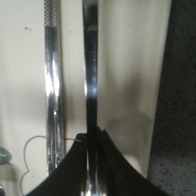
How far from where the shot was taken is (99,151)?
10.2 centimetres

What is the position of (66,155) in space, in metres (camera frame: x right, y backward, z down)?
(-0.014, -0.088, 0.025)

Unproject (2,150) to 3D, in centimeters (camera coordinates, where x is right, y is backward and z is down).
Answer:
(-7.3, -15.2, 4.0)

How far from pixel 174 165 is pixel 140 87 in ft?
0.20

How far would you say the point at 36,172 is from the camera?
0.15 m

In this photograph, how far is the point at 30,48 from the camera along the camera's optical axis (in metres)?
0.13

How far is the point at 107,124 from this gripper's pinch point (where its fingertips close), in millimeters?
23

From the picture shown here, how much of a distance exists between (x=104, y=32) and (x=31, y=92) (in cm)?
6.2

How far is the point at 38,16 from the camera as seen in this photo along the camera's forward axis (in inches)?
4.73

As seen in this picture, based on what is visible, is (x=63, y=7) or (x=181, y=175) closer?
(x=63, y=7)

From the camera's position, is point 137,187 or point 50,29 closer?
point 137,187

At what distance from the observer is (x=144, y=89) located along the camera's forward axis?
12.3cm

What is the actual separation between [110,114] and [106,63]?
0.03 m

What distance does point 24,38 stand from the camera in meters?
0.12

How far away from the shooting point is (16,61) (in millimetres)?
130

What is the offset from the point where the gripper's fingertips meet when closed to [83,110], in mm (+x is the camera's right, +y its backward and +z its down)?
(-8, -17, -21)

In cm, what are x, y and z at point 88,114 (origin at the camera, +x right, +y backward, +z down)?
(-0.5, -11.0, 0.9)

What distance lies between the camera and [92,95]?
10.8cm

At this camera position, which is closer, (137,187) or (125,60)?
(137,187)

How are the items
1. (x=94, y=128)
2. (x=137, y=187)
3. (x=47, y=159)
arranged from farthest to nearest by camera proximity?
1. (x=47, y=159)
2. (x=94, y=128)
3. (x=137, y=187)

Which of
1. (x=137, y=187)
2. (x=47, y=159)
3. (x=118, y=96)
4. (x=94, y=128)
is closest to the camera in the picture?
(x=137, y=187)

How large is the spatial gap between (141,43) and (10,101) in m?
0.10

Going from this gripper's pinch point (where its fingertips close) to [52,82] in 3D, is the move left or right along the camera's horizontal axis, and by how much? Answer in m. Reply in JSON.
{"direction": "left", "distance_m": 0.028}

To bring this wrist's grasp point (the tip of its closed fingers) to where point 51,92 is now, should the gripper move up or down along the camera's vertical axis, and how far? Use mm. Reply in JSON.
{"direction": "up", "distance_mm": 33}

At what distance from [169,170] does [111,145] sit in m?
0.07

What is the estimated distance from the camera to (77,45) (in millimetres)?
123
